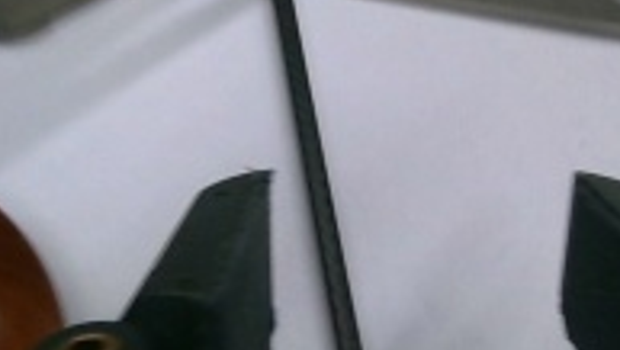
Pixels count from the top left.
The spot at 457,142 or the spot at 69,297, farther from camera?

spot at 457,142

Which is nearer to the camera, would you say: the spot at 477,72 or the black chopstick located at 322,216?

black chopstick located at 322,216

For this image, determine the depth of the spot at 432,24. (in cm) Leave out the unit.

20.9

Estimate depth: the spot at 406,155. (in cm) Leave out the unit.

17.7

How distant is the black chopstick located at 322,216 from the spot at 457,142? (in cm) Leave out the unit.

4.4

